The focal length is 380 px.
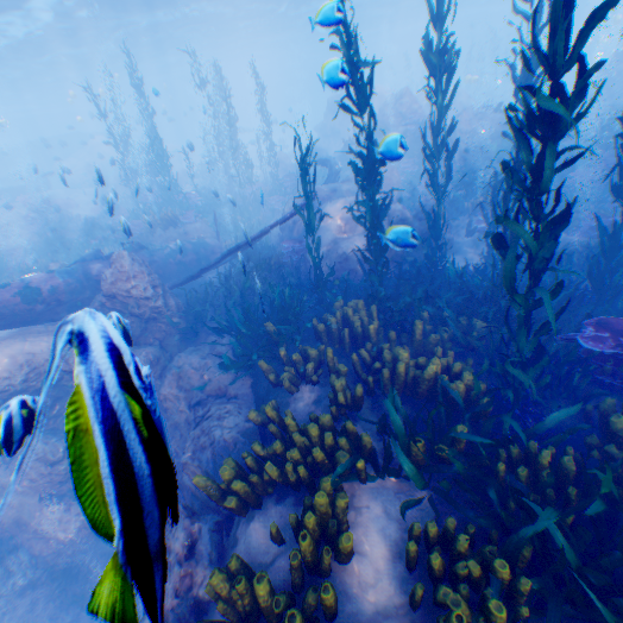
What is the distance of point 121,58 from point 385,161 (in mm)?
48479

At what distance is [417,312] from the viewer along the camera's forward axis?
7119 millimetres

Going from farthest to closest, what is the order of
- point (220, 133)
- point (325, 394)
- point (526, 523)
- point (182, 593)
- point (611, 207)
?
point (220, 133), point (611, 207), point (325, 394), point (182, 593), point (526, 523)

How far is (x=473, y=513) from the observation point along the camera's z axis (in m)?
3.85

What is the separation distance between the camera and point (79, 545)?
396 inches

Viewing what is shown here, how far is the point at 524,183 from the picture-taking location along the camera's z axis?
422 centimetres

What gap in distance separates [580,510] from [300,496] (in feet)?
9.80

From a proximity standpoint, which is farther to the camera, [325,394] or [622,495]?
[325,394]

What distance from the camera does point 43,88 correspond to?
1937 inches

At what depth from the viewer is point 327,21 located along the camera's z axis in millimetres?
4972

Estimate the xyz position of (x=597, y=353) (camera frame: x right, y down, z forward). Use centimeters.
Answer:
(421, 64, 582)

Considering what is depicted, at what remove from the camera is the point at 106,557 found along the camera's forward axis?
1167 centimetres

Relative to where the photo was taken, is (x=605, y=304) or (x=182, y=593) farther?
(x=605, y=304)

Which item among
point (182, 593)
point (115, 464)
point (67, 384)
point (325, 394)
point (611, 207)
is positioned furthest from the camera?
point (611, 207)

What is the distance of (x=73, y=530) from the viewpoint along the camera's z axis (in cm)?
945

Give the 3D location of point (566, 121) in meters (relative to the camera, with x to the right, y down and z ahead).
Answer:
(2.40, -1.79, 3.79)

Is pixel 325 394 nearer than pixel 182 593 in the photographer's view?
No

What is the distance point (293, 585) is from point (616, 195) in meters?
7.67

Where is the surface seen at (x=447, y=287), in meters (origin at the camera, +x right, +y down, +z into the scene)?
(2.95, -0.51, 8.50)

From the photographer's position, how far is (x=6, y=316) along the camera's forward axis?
9012 millimetres

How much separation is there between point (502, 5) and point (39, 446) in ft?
252

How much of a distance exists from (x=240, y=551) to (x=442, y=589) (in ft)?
7.82

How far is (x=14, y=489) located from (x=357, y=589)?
419 centimetres
